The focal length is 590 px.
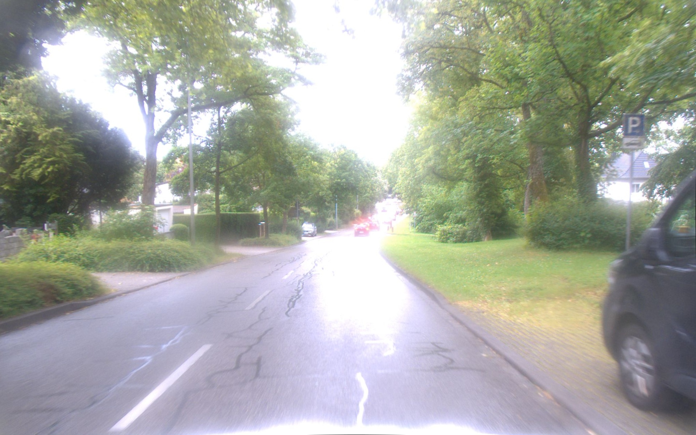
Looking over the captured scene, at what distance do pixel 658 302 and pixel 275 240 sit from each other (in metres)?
43.6

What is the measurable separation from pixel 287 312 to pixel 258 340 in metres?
2.43

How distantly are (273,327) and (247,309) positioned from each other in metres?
1.83

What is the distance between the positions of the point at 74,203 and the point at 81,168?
4221mm

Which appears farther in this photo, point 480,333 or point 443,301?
point 443,301

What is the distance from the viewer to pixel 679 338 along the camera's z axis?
4288 mm

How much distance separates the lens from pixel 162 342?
7.50 metres

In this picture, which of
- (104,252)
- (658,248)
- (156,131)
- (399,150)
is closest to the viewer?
(658,248)

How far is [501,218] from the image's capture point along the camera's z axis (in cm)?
4397

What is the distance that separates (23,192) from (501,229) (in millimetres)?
30665

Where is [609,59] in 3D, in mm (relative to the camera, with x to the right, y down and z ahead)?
(4394, -2525, 10033)

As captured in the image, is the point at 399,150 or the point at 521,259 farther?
the point at 399,150

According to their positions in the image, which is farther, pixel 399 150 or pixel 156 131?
pixel 399 150

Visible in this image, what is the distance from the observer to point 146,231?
1036 inches

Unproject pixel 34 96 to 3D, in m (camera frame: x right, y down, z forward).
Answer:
(-13.25, -4.66, 24.27)

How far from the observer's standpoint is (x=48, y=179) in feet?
82.1

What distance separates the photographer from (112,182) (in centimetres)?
2958

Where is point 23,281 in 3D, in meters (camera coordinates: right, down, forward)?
(-5.98, 1.16, 10.60)

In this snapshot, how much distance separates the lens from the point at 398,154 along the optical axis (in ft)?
220

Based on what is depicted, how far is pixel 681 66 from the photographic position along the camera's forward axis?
32.9 feet

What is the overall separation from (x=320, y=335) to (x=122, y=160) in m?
23.6

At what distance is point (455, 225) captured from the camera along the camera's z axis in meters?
45.7

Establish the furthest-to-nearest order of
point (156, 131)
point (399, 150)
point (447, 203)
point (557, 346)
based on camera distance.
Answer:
point (399, 150), point (447, 203), point (156, 131), point (557, 346)
